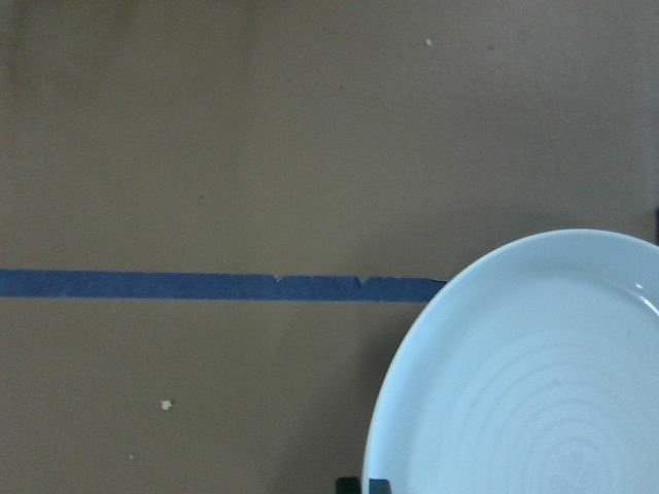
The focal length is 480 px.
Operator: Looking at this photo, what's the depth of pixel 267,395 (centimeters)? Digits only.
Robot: 17.6
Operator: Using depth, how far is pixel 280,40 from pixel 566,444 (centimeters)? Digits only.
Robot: 19.4
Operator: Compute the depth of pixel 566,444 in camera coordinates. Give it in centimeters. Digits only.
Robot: 18.3
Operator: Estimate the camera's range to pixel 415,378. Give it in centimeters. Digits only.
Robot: 16.9
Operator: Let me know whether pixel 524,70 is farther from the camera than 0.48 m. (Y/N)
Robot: N
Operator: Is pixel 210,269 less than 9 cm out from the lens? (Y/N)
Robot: N
